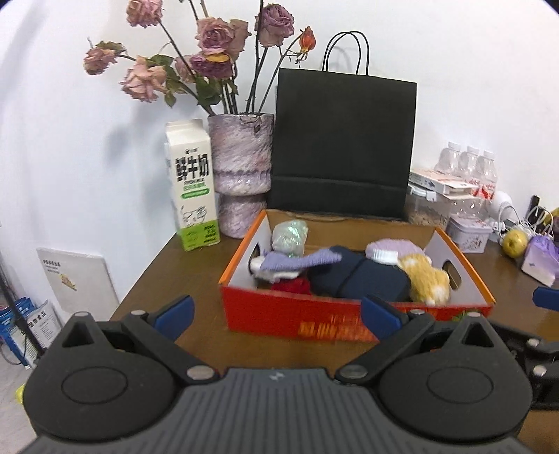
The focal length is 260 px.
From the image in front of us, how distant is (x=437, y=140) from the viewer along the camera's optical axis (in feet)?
1.657

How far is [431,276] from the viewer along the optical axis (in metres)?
0.300

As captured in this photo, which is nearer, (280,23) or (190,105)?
(280,23)

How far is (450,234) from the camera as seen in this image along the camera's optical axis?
495 millimetres

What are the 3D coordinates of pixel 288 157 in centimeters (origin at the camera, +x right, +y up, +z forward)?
(1.8, 13.3, 45.0)

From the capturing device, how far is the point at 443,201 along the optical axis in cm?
43.1

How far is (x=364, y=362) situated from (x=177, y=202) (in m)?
0.417

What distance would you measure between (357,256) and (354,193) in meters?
0.171

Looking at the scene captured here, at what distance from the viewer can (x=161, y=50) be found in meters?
0.450

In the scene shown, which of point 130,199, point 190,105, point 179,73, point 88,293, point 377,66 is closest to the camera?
point 179,73

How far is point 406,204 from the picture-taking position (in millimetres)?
476

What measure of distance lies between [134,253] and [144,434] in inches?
30.16

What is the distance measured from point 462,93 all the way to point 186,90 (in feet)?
1.995

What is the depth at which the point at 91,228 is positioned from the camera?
662 millimetres

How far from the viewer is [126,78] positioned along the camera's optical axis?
0.282m

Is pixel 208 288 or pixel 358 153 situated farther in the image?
pixel 358 153

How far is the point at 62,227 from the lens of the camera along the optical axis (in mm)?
667

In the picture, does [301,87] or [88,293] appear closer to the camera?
[301,87]

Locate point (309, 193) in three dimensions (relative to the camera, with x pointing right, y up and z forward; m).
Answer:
(0.057, 0.072, 0.471)

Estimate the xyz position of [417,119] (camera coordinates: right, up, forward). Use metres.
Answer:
(0.317, 0.257, 0.490)

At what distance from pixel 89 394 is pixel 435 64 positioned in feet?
2.295

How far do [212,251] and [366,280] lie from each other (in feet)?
0.935

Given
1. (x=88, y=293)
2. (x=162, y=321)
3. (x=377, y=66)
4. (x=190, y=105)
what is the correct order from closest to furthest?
1. (x=162, y=321)
2. (x=377, y=66)
3. (x=190, y=105)
4. (x=88, y=293)
